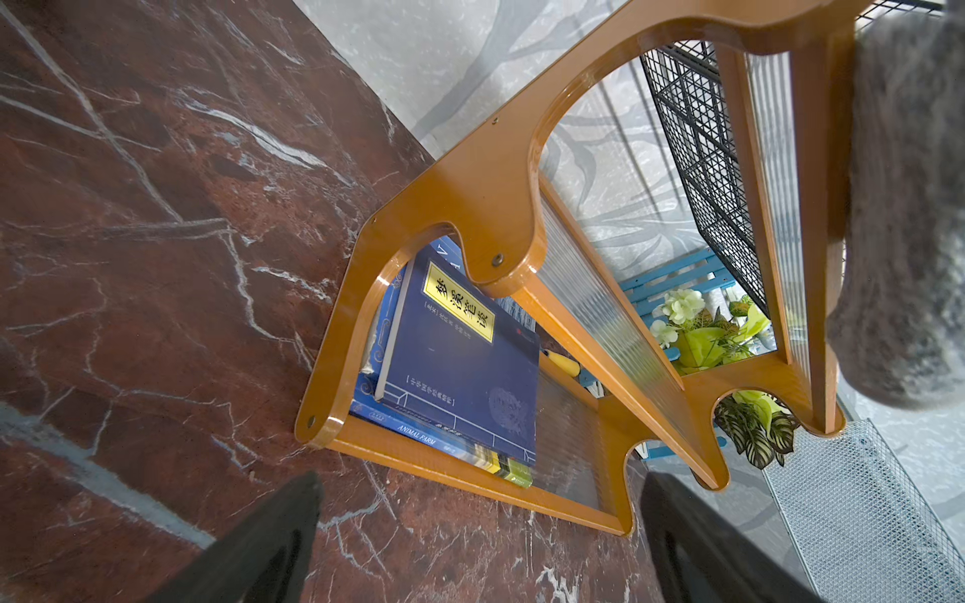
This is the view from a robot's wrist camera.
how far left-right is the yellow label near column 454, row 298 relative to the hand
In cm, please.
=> With respect to the gripper tips, the lateral displacement of the yellow label near column 454, row 298 is 2.3 cm left.
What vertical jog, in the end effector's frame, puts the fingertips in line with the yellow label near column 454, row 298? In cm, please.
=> The up/down offset of the yellow label near column 454, row 298 from the tool axis, in the end effector's frame, is 4.5 cm down.
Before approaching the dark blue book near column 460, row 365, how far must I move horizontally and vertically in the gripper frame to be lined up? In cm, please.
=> To center the dark blue book near column 460, row 365 on the tool axis, the gripper moves 1.6 cm left and 8.4 cm down.
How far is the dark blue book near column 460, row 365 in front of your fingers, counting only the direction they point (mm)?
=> The gripper's remaining advance to be level with the dark blue book near column 460, row 365 is 164 mm.
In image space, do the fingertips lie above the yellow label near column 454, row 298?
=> No.
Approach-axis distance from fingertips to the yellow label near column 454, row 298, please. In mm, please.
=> The yellow label near column 454, row 298 lies ahead of the gripper tips, along the gripper axis, by 204 mm.
